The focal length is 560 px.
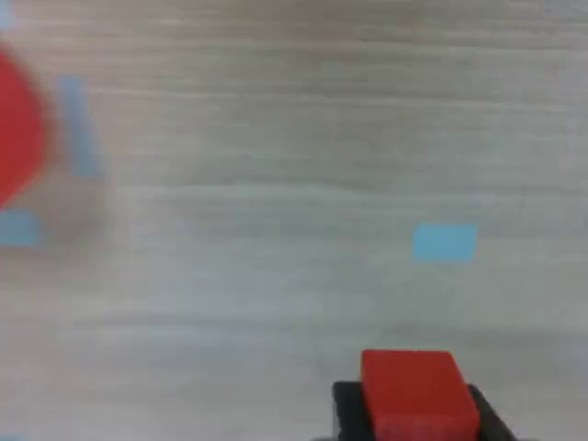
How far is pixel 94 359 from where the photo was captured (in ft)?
0.99

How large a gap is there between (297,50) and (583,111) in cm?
11.5

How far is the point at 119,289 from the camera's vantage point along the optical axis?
0.28m

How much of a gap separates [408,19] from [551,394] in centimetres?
21.0

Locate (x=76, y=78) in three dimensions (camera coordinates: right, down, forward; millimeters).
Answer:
(-86, -57, 226)

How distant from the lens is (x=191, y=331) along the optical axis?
0.945ft

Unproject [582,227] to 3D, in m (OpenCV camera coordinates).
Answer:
(0.127, 0.002, 0.248)

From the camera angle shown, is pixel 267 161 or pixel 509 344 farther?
pixel 509 344

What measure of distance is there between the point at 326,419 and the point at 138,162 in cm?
17.6

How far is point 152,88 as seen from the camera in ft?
0.74

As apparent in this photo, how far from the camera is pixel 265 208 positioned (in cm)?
25.1

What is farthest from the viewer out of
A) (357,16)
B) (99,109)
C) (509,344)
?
(509,344)

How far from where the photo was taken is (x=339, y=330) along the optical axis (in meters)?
0.28

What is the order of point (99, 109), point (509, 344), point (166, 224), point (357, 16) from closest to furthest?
1. point (357, 16)
2. point (99, 109)
3. point (166, 224)
4. point (509, 344)

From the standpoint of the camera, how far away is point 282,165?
0.24 m

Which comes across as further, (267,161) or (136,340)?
(136,340)

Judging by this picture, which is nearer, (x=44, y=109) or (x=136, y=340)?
(x=44, y=109)

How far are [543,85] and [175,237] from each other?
0.17 metres

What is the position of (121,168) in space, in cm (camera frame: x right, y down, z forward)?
(-7.4, -2.3, 24.5)

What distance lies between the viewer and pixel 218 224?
0.26 m

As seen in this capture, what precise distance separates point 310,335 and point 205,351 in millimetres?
56

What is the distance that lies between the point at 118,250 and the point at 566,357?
0.23m

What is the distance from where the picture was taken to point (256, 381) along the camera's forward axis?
0.30 metres
